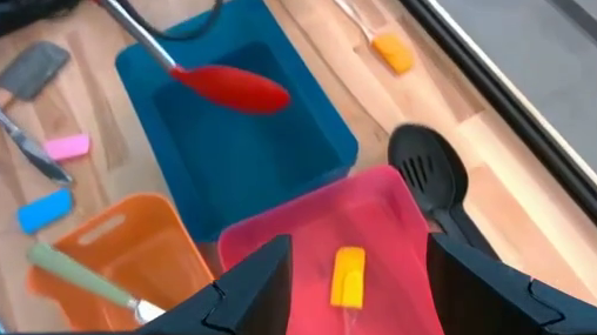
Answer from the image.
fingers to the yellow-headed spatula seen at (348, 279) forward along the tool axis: 9 in.
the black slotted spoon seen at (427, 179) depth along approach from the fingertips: 12 in.
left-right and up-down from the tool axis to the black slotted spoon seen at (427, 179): Right: 4 in, down: 3 in.
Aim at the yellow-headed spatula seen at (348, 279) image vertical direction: Down.
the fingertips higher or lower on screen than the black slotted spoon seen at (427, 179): Lower.
